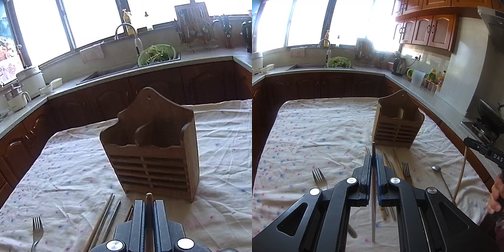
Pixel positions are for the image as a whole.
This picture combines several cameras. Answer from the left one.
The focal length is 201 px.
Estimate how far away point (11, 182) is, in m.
1.061
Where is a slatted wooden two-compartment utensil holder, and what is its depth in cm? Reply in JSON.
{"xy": [152, 158], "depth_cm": 31.5}
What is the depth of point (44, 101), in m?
1.423
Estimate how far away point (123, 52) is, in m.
1.674
